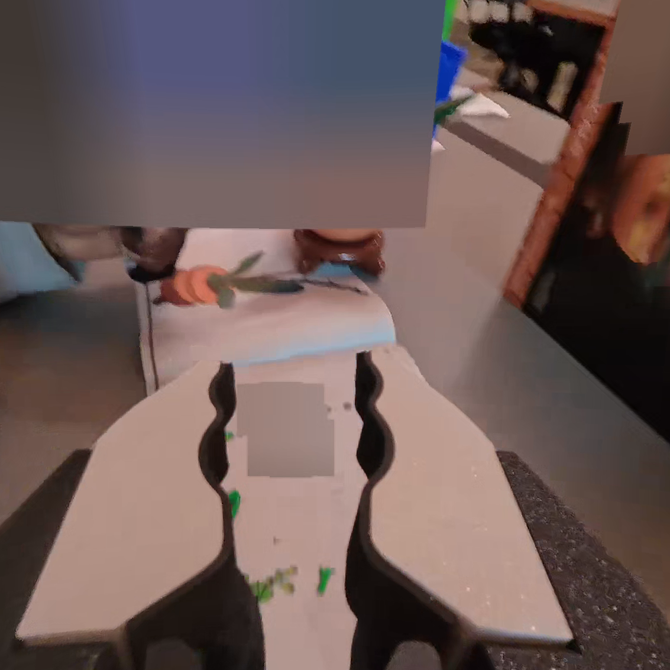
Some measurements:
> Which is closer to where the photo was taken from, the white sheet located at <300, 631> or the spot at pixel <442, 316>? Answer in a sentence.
Comparing how far the white sheet located at <300, 631> and the spot at pixel <442, 316> are from the camera, the nearer is the white sheet located at <300, 631>.
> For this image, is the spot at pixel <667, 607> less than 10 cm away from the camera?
no
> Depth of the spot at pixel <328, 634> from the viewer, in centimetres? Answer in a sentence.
The picture puts the spot at pixel <328, 634> at a depth of 19 cm.
